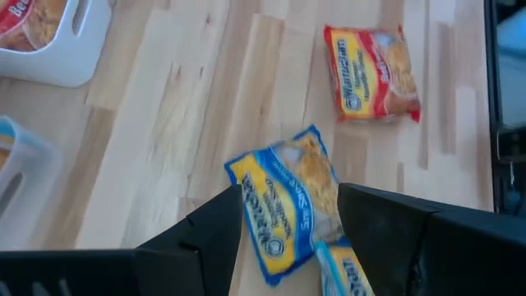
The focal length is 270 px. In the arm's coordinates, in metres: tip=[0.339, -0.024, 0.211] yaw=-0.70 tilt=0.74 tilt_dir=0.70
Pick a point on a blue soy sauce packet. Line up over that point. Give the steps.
Blue soy sauce packet: at (287, 205)
Going straight down, the gripper lands at: (250, 232)
Gap right in the image ≈ 0.038 m
Gap up in the image ≈ 0.028 m
Image right, in the arm's axes = (cos(yaw), sin(yaw)) = (cos(-0.70), sin(-0.70)) = (0.765, -0.644)
Image up, in the arm's axes = (-sin(yaw), cos(yaw)) = (0.644, 0.765)
Move = gap right · image right + gap up · image up = 0.038 · (0.765, -0.644) + 0.028 · (0.644, 0.765) = (0.047, -0.003) m
New position = tip + move = (0.339, -0.024) + (0.047, -0.003) = (0.386, -0.027) m
Length of the move = √(0.047² + (-0.003)²) = 0.047 m
Lined up before moving (within 0.02 m)? 0.047 ≥ 0.02, so no
